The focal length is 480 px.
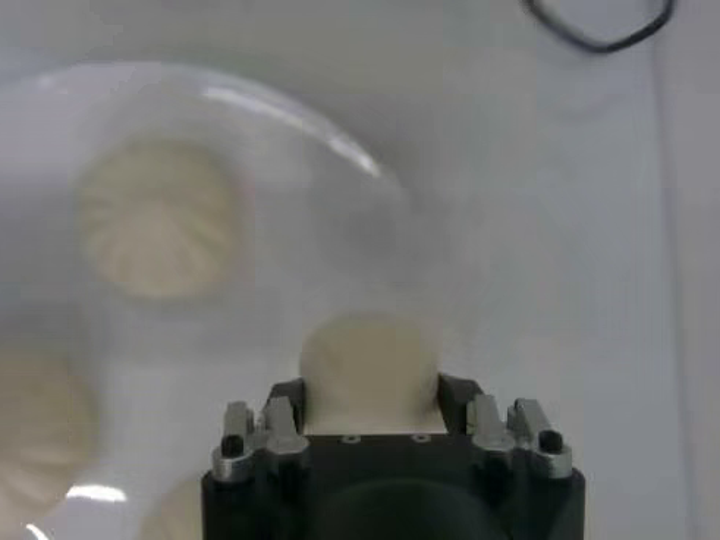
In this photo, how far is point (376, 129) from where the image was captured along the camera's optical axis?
309 mm

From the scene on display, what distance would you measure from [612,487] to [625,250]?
0.175 m

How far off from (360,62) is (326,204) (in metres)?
0.101

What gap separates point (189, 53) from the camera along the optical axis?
0.275 m

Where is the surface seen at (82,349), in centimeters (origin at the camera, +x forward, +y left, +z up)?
(24.2, 14.1, -4.1)

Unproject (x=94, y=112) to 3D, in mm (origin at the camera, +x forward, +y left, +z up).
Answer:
(239, 132, 78)

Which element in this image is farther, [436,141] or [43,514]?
[436,141]

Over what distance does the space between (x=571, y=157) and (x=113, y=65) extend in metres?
0.302

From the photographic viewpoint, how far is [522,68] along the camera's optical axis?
34.9 cm

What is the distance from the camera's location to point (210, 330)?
0.262 metres

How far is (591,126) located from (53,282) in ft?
1.212

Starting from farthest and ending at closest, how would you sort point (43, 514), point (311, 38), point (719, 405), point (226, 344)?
point (719, 405), point (311, 38), point (226, 344), point (43, 514)

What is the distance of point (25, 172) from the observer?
9.11 inches

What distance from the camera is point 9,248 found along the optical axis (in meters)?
0.231

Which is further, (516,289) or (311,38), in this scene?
(516,289)

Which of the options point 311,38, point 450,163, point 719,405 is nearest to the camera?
point 311,38

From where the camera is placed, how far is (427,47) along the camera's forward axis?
0.326 m

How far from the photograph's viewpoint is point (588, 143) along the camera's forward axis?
36.3 cm

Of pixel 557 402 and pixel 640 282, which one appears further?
pixel 640 282

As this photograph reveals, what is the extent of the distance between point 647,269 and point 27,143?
41.2 centimetres

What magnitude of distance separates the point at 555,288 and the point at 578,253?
34mm

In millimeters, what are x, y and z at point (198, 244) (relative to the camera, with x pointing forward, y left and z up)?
(261, 88, 14)

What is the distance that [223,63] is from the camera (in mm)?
281
